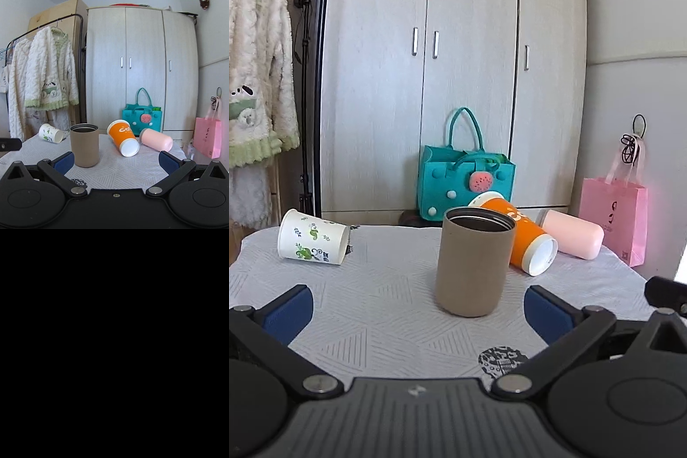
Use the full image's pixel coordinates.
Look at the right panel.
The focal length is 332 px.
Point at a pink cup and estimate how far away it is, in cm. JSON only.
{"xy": [572, 233], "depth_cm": 48.1}
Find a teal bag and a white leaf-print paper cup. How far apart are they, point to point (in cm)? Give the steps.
Teal bag: pixel (466, 185), depth: about 99.6 cm
White leaf-print paper cup: pixel (314, 238), depth: about 39.8 cm
Gap across the image: about 30.3 cm
Depth gap = 99.6 - 39.8 = 59.8 cm
Straight-line distance = sqrt(gap across the image^2 + depth gap^2) = sqrt(30.3^2 + 59.8^2) = 67.0 cm
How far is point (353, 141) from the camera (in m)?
1.08
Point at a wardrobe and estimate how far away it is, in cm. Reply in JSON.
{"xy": [455, 71], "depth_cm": 107.4}
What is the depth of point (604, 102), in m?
1.12
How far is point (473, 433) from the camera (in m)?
0.05
